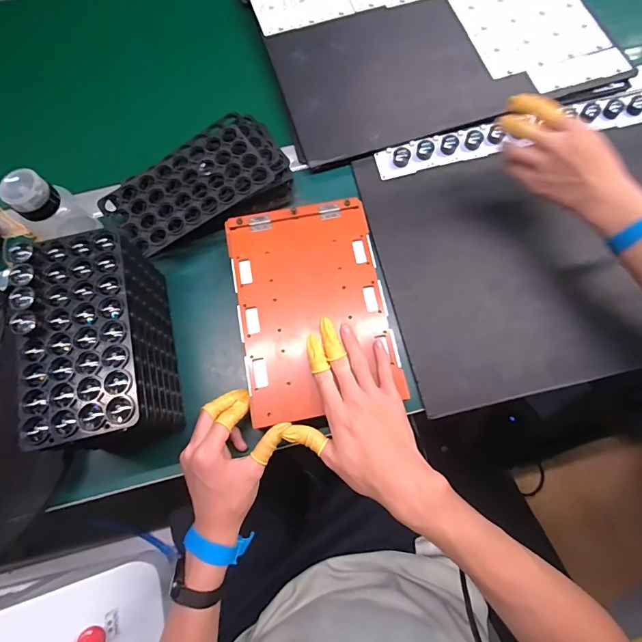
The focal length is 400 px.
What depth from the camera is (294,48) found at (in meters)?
0.59

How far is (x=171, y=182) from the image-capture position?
0.49 m

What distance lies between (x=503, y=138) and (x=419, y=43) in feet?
0.64

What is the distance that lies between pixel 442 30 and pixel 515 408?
31.33 inches

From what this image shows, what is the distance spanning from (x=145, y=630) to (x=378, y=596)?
29.6 centimetres

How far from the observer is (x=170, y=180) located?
490 mm

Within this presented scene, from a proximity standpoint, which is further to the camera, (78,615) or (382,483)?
(78,615)

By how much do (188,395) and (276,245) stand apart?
0.667 feet

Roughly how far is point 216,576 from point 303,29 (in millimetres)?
718

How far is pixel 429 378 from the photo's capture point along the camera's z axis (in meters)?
0.46

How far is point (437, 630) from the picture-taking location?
15.27 inches

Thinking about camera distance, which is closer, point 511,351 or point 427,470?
point 427,470

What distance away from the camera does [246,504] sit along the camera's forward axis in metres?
0.41

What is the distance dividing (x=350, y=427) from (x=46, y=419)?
0.27m

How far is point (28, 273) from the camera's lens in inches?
14.34

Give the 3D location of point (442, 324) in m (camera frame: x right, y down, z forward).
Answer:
(0.148, 0.005, 0.487)

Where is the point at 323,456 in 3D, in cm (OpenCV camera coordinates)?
(0.2, 13.3, 39.4)

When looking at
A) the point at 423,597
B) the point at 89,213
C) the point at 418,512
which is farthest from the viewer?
the point at 89,213

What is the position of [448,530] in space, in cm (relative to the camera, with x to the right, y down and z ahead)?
(10.9, 18.0, 34.3)

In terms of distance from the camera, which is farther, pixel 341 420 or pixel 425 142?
pixel 425 142

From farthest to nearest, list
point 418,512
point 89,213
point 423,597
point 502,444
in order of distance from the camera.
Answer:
point 502,444
point 89,213
point 423,597
point 418,512

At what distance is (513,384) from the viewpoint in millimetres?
458

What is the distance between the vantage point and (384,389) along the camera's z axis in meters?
0.41
